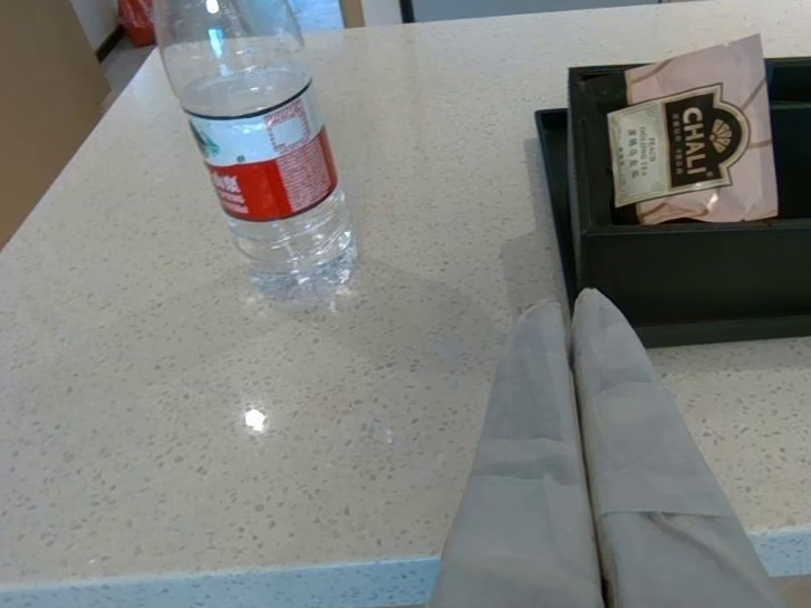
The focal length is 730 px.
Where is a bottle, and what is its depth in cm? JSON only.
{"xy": [229, 35], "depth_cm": 30.6}
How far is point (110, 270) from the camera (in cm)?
44.8
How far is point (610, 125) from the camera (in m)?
0.370
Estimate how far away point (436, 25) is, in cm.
70.6
